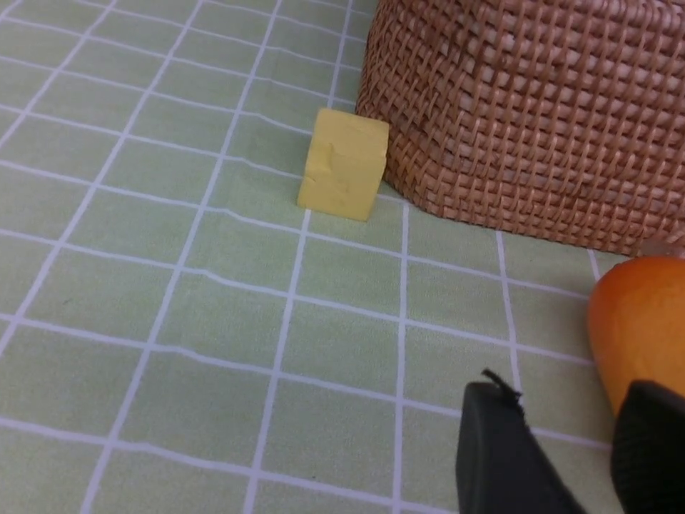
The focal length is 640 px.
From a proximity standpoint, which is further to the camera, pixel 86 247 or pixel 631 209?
pixel 631 209

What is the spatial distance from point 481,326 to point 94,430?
161mm

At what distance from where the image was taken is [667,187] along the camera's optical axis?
306mm

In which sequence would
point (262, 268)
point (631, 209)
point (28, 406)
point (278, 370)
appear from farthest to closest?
point (631, 209) → point (262, 268) → point (278, 370) → point (28, 406)

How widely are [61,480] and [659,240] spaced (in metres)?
0.287

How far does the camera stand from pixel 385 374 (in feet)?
0.829

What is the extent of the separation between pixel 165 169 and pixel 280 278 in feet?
0.283

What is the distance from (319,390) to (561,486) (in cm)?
16.2

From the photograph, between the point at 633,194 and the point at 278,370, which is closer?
the point at 278,370

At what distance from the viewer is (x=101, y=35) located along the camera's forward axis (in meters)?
0.382

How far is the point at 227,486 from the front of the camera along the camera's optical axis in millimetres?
207

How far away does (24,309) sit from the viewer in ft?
0.783

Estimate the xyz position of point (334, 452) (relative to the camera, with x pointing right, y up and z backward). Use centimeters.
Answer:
(-0.3, -6.8, -22.4)

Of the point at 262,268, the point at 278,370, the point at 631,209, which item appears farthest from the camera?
the point at 631,209

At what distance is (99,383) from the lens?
0.224 m

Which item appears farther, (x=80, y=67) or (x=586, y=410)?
(x=80, y=67)

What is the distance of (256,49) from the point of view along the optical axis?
0.404 meters

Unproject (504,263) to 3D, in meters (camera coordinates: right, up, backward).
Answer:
(0.078, -0.003, -0.314)

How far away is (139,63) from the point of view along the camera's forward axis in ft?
1.215

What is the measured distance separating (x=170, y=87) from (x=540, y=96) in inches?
7.82

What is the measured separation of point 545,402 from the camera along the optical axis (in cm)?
26.0

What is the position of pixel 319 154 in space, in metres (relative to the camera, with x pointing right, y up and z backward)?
(-0.010, 0.046, -0.288)

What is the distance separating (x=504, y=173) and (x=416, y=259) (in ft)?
0.190
